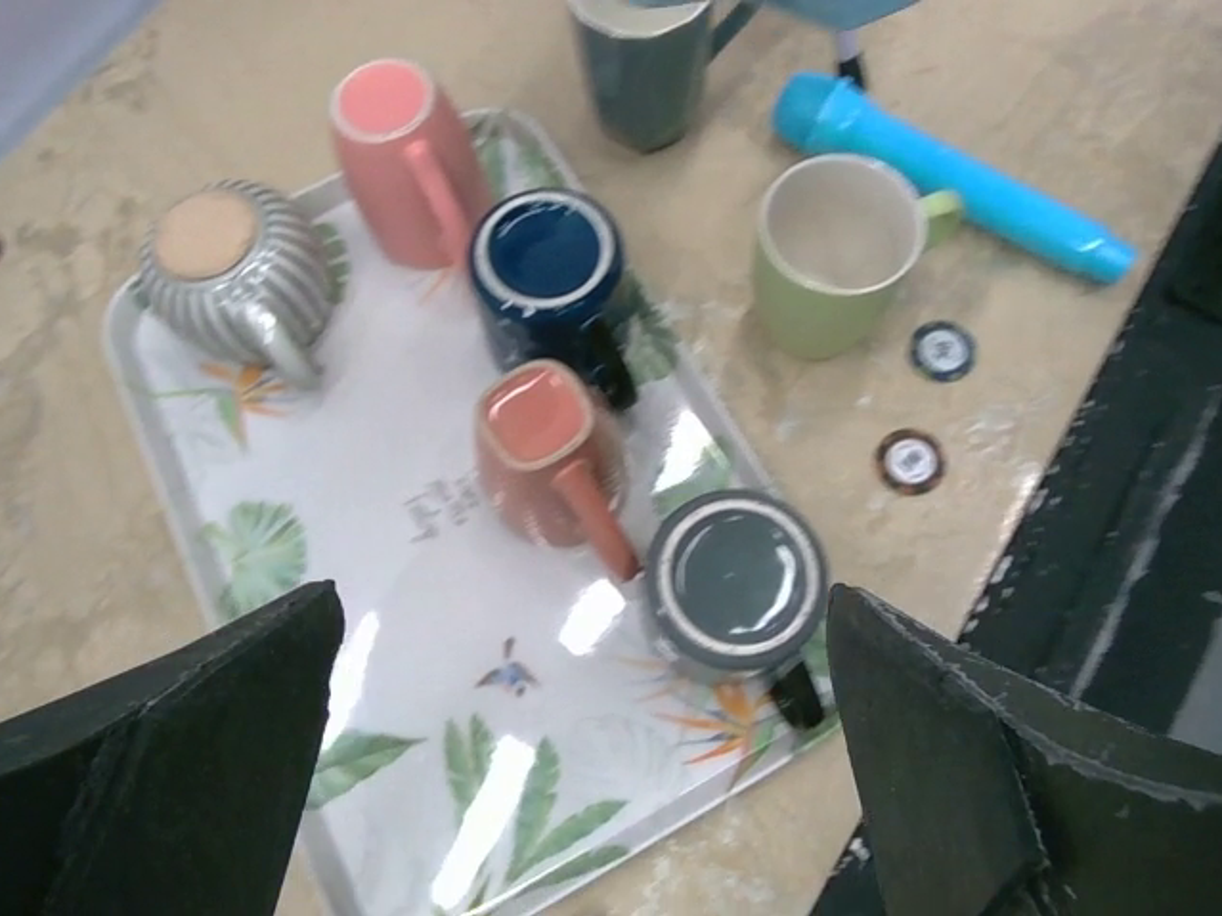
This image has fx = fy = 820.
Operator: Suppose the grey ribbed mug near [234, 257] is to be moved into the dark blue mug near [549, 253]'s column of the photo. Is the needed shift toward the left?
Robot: no
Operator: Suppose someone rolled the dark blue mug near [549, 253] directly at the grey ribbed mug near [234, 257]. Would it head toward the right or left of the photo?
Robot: left
